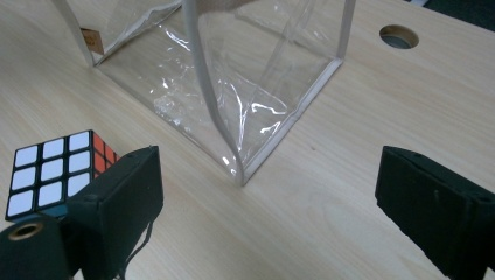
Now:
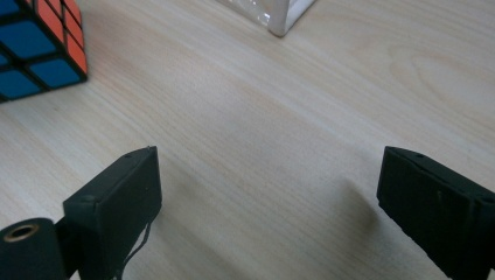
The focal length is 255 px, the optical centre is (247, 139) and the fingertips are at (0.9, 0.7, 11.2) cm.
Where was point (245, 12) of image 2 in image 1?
[224, 164]
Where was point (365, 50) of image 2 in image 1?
[294, 196]
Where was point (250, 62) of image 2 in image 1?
[222, 204]
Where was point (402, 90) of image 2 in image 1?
[311, 228]
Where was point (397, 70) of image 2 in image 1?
[311, 212]
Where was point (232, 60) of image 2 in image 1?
[211, 202]
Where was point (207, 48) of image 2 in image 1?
[197, 192]
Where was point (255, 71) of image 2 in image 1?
[224, 212]
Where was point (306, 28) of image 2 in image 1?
[259, 178]
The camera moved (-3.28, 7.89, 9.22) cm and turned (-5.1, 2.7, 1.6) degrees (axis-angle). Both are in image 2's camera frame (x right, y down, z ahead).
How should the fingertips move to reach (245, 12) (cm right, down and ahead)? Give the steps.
Match in image 1: (224, 164)
Lens distortion: small
With the camera's turn undone = (224, 164) rotated by (5.1, -2.7, -1.6) degrees = (212, 142)
Parallax in y = 142 - 12 = 130 px
Pixels from centre = 142 - 139 = 3 px
Depth = (focal length × move down - pixels from centre × move ahead) / parallax = (255 × 7.89 - 3 × 9.22) / 130 = (2011.95 - 27.66) / 130 = 1984.29 / 130 = 15.3 cm
Right of the camera = (x - centre x) × depth / focal length = (245 - 247) × 15.3 / 255 = -0.1 cm
Down from the camera = (y - centre y) × depth / focal length = (12 - 139) × 15.3 / 255 = -7.6 cm
From the fingertips = (right, down, depth) - fingertips = (-0.1, -7.6, 15.3) - (0.9, 0.7, 11.2) = (-1.0, -8.3, 4.1) cm
Would closing now pinch that exact spot? no
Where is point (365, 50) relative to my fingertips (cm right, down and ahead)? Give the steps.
Match in image 1: (294, 196)
Lens distortion: small
With the camera's turn undone = (294, 196) rotated by (5.1, -2.7, -1.6) degrees = (282, 171)
Parallax in y = 171 - 50 = 121 px
Pixels from centre = 171 - 139 = 32 px
Depth = (focal length × move down - pixels from centre × move ahead) / parallax = (255 × 7.89 - 32 × 9.22) / 121 = (2011.95 - 295.04) / 121 = 1716.91 / 121 = 14.2 cm
Right of the camera = (x - centre x) × depth / focal length = (365 - 247) × 14.2 / 255 = 6.6 cm
Down from the camera = (y - centre y) × depth / focal length = (50 - 139) × 14.2 / 255 = -5.0 cm
From the fingertips = (right, down, depth) - fingertips = (6.6, -5.0, 14.2) - (0.9, 0.7, 11.2) = (5.7, -5.7, 3.0) cm
Would closing now pinch that exact spot? no
